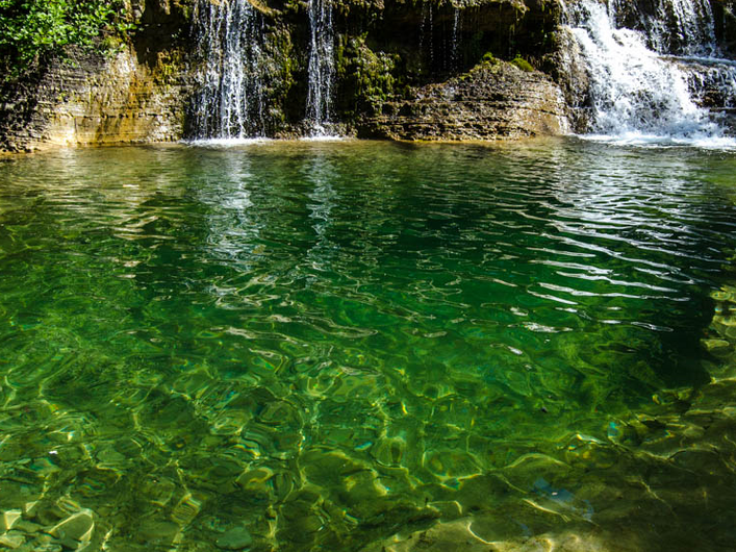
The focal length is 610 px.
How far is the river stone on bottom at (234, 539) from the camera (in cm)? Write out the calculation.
Opposite edges: (217, 546), (249, 532)
Physical span ≈ 13.5 cm
Span in the image = √((249 - 217)² + (546 - 532)²) = 35 px
Distance from the camera = focal length · physical span / span in the image = 610 · 13.5 / 35 = 235.3 cm
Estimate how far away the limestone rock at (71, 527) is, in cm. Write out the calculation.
Opposite edges: (48, 530), (91, 530)
Physical span ≈ 16.8 cm
Span in the image = 91 - 48 = 43 px
Distance from the camera = focal length · physical span / span in the image = 610 · 16.8 / 43 = 238.3 cm
